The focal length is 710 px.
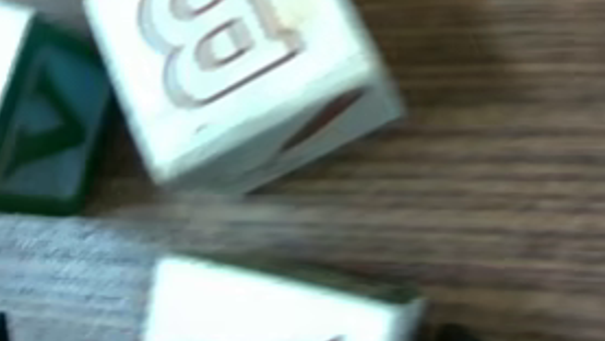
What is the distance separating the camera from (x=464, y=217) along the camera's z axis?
10.8cm

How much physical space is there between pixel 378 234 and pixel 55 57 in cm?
5.5

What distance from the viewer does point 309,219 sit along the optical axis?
0.11m

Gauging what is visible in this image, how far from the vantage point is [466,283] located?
0.353 ft

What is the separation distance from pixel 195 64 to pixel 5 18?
0.03 metres

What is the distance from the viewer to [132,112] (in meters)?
0.09

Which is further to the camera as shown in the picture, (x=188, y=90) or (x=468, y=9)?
(x=468, y=9)

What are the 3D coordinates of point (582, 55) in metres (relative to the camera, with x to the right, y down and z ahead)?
(0.040, -0.017, 0.107)

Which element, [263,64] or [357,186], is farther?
[357,186]

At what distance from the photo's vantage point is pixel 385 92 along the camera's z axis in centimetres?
9.2

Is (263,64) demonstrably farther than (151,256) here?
No

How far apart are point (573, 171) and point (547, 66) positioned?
0.051 ft

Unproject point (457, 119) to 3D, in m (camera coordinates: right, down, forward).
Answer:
(0.023, -0.008, 0.110)

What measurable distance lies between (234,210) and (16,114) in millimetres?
38

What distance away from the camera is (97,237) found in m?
0.12

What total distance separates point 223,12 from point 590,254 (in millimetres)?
61

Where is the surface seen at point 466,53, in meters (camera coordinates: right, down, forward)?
(0.025, -0.018, 0.111)

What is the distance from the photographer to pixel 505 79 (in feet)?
0.36

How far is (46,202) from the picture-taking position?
4.39 inches

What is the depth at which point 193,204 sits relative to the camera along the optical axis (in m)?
0.12
